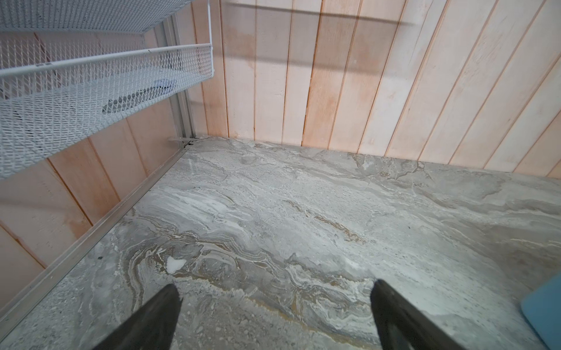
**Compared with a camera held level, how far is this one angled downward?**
~35°

